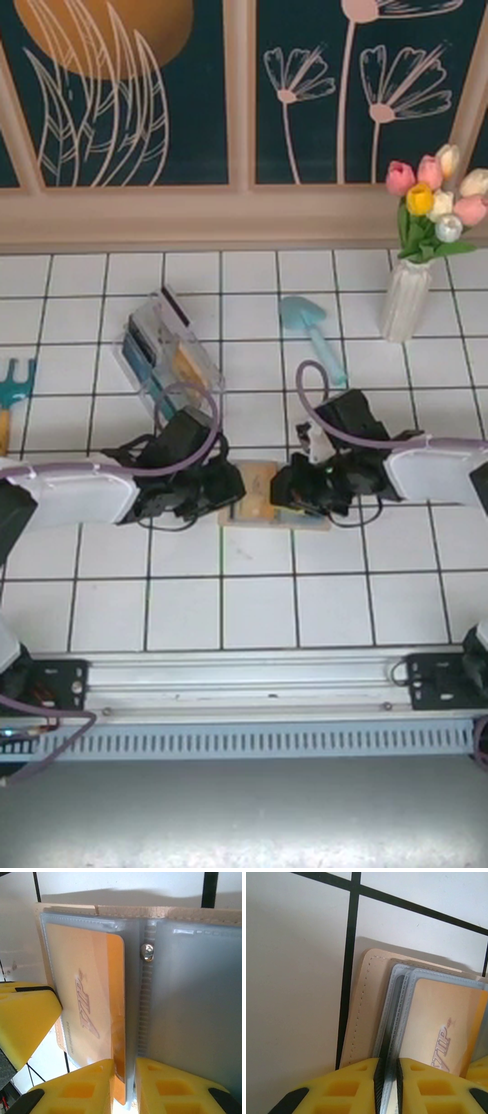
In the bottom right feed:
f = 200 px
### Could you estimate how far the orange card marked VIP at x=442, y=1013 is from the camera?
A: 10.1 centimeters
B: 4.7 centimeters
A: 10.1 centimeters

### Work out how far left or right the orange card marked VIP at x=442, y=1013 is from the claw.
A: left: 2.7 centimeters
B: right: 2.7 centimeters
B: right: 2.7 centimeters

### Estimate the vertical offset, in the gripper's frame, from the end-effector axis to the orange card marked VIP at x=442, y=1013. Use centimetres.
Up: 1.9 centimeters

